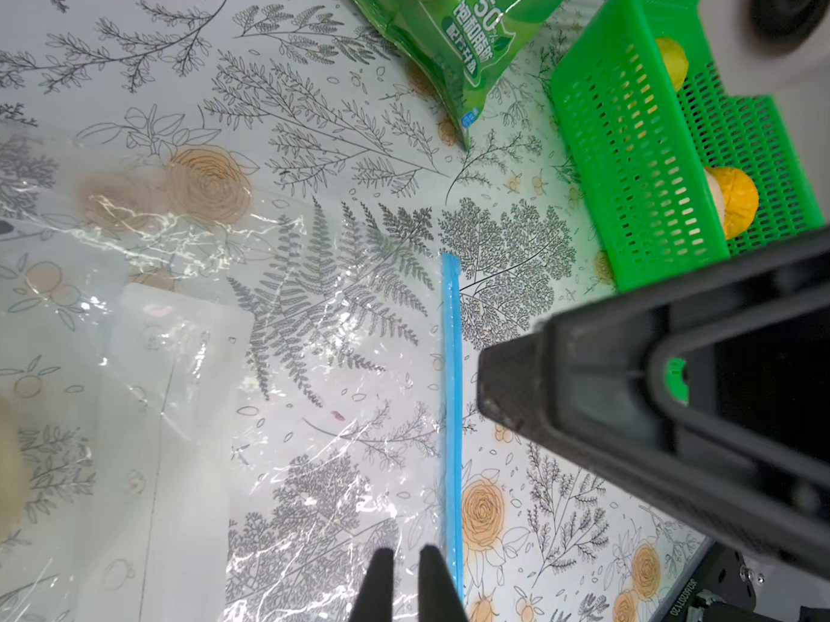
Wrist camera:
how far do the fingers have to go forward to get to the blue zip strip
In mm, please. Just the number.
182
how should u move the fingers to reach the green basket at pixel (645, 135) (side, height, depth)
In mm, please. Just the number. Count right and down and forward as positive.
+182, -76, +270
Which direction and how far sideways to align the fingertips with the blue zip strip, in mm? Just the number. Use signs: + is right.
+35
